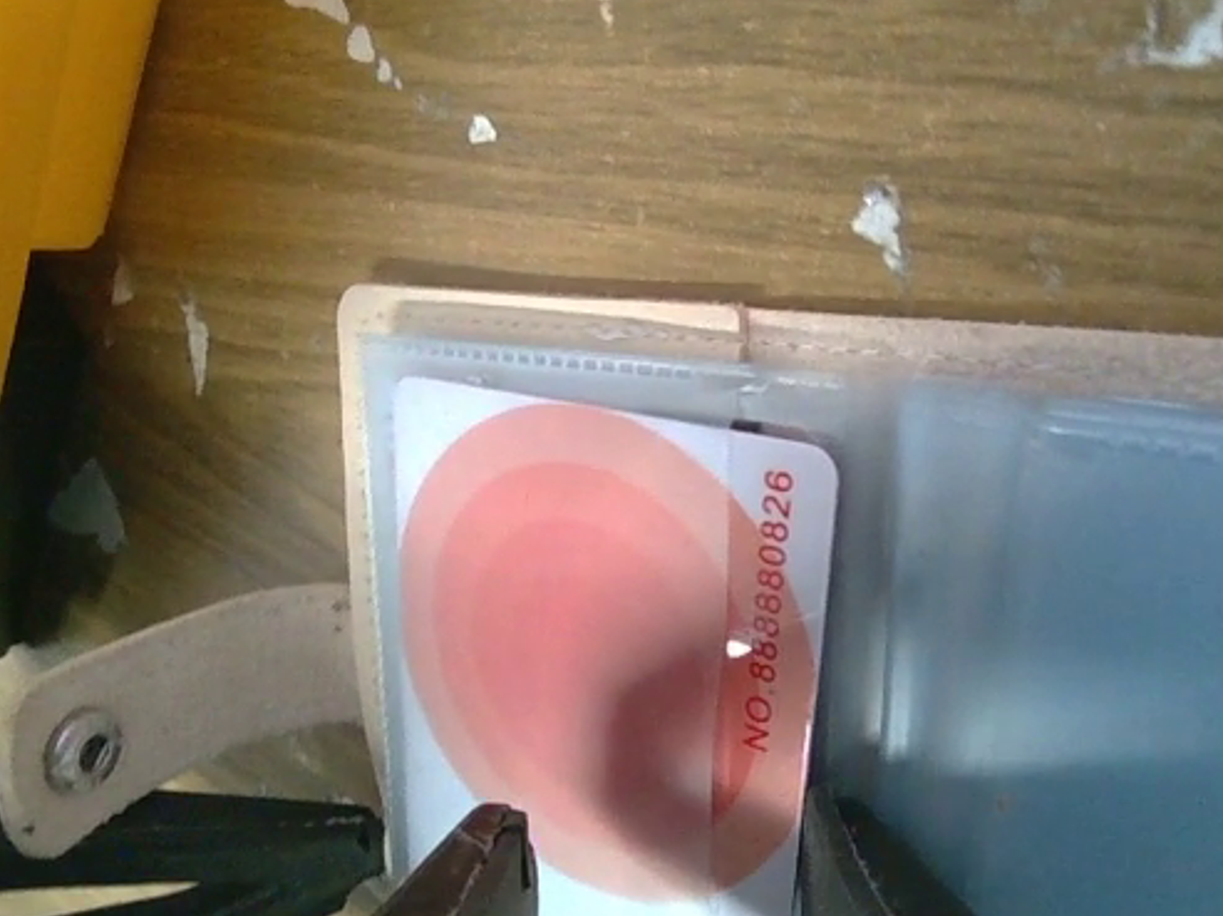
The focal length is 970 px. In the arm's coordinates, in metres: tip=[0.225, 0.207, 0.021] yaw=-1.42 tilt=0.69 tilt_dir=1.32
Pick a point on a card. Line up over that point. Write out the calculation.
Card: pixel (613, 574)
Spot straight below the gripper: (696, 837)
Offset right in the picture ≈ -0.009 m
Offset up in the picture ≈ 0.027 m
Picture right, in the arm's axes = (cos(yaw), sin(yaw)) = (cos(-1.42), sin(-1.42)) = (0.150, -0.989)
Picture up, in the arm's axes = (-sin(yaw), cos(yaw)) = (0.989, 0.150)
Move = offset right × picture right + offset up × picture up = -0.009 × (0.150, -0.989) + 0.027 × (0.989, 0.150) = (0.025, 0.013) m
New position = tip + move = (0.225, 0.207) + (0.025, 0.013) = (0.250, 0.220) m
Length of the move = √(0.025² + 0.013²) = 0.028 m
Lined up to begin with (within 0.02 m)? 0.028 ≥ 0.02, so no
